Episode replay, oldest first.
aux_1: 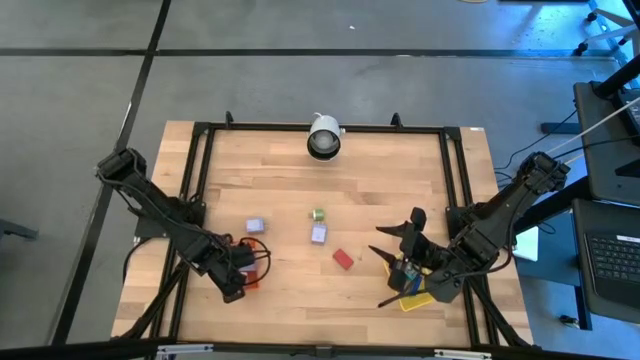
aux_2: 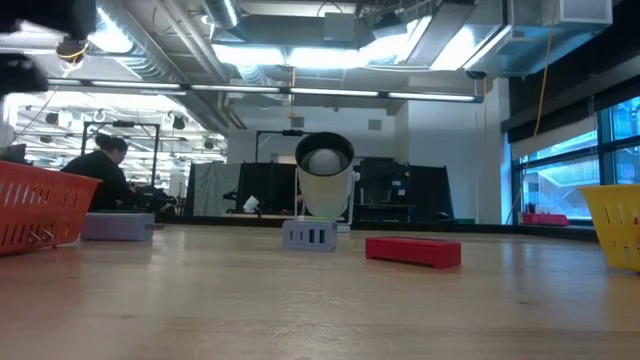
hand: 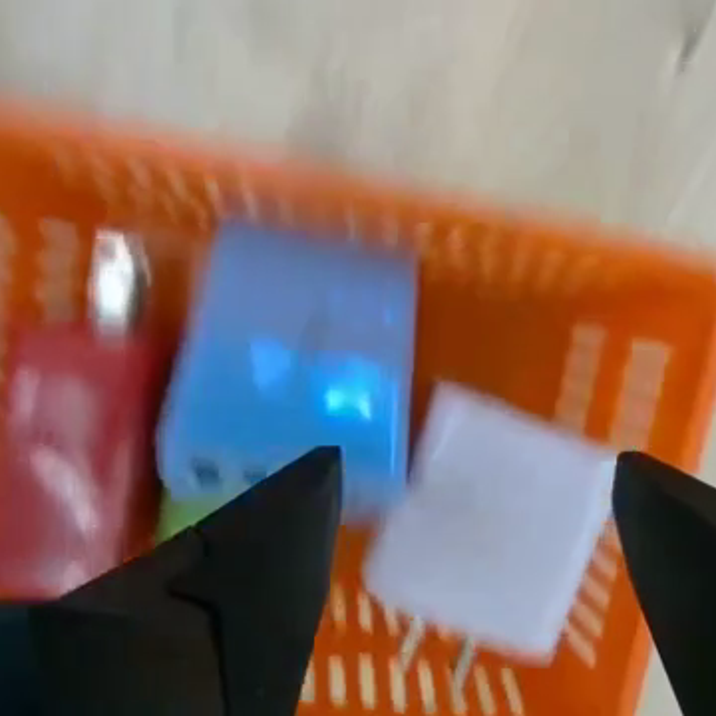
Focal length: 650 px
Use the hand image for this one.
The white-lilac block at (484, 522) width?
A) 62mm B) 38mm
B) 38mm
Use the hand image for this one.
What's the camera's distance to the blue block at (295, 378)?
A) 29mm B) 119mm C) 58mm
B) 119mm
